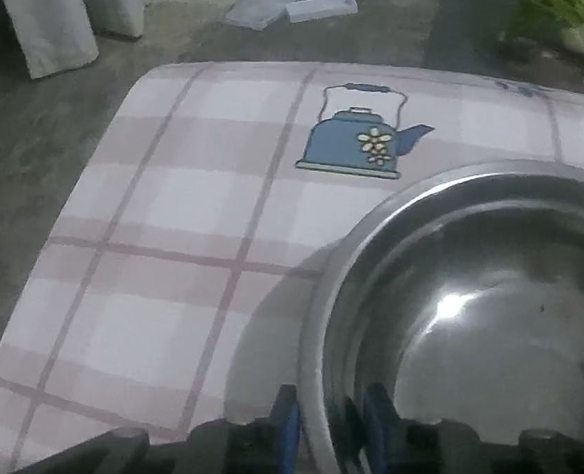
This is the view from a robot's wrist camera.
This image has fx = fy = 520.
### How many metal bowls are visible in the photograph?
There is one metal bowl visible.

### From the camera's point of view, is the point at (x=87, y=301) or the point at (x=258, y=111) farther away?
point at (x=258, y=111)

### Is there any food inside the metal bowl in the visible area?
No, none is visible.

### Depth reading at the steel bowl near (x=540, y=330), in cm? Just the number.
18.0

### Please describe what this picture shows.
The picture shows a shiny metal bowl on a pale checked surface decorated with a blue kettle design, with dark gripper parts along the bottom edge and a grey floor beyond.

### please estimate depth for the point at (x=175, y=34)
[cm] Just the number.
133.6

